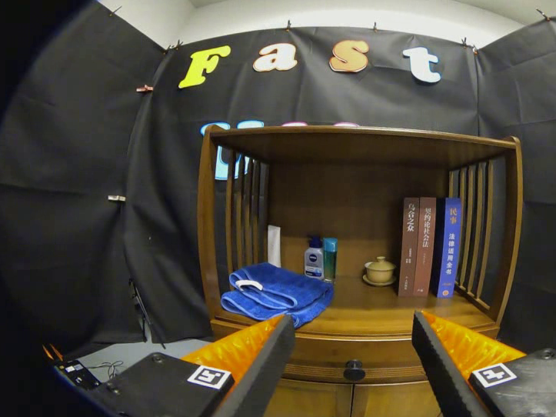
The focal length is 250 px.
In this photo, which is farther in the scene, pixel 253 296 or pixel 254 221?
pixel 254 221

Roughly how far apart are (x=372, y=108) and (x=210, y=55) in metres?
1.002

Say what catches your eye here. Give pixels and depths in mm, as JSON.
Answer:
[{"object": "bench", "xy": [381, 309], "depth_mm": 445}, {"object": "drawer", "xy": [354, 363], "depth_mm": 341}, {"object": "cabinet", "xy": [357, 271], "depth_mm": 690}]

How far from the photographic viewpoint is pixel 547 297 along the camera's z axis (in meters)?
0.441

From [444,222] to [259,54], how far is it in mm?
1266

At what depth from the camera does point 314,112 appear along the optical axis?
1.039 meters

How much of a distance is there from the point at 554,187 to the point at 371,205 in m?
0.721

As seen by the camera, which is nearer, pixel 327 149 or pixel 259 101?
pixel 327 149

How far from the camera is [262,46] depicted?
1.102 m

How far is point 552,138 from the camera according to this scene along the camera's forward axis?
476 millimetres

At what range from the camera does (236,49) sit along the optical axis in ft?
3.728

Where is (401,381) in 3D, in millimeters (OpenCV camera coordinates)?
(188, 364, 312)

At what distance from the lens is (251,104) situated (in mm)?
1108

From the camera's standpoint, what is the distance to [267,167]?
0.741m

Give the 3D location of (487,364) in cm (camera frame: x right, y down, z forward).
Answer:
(7.4, 7.2, 5.3)

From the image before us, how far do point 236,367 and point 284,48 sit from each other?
1.417m

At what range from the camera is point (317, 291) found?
0.465 metres

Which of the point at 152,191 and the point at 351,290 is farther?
the point at 152,191
